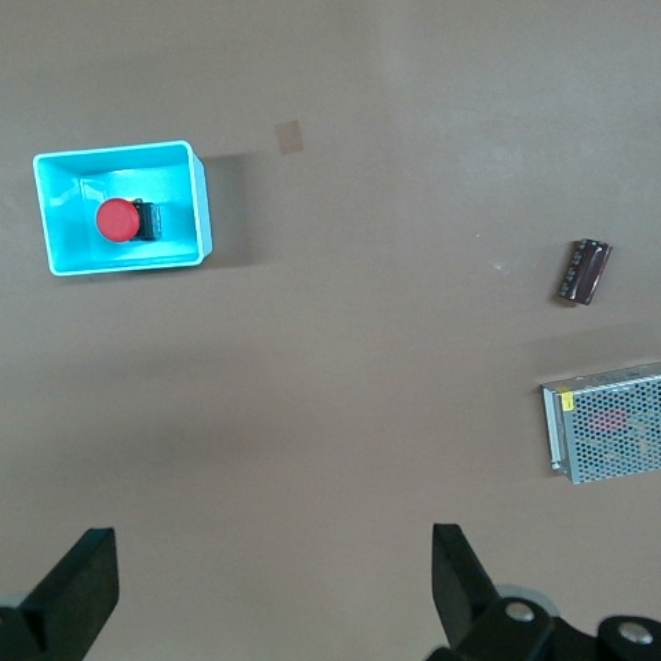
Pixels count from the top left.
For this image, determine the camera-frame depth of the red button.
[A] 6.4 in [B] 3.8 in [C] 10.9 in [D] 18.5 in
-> D
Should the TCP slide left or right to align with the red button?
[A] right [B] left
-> B
